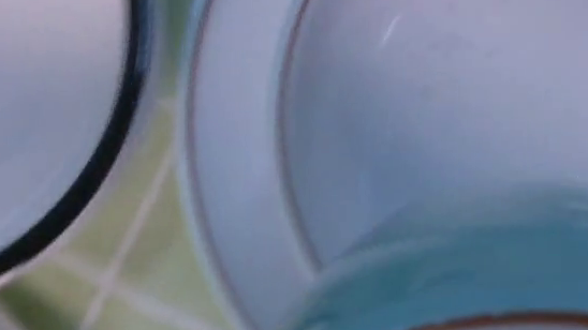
How far away does the spot at pixel (261, 131) sit from the point where this was shot, in centimetres? Number only.
24.8

How long would a straight line from the spot at pixel (258, 79) to the spot at pixel (268, 107) be, in centimetres? Number only.
0.7

Estimate the camera's range to the spot at pixel (131, 317). (Unit: centimetres) Number only.
26.3

Taking depth into account, what's the distance between the spot at pixel (506, 168) and the spot at pixel (42, 100), in centimetres? Number only.
11.3

How far is the spot at pixel (258, 79) from me, looking through this camera, in centimetres? Number only.
24.9

If you measured straight from the spot at pixel (261, 131) to the spot at pixel (131, 317) with a ruler, what would you get, in centimetres? Number only.
6.1

I want to know how far the spot at pixel (513, 166) is from the camera. (Unit: centimetres) Number only.
24.2

Given 11 cm, is the spot at pixel (42, 100) nearer the camera than that?
No.

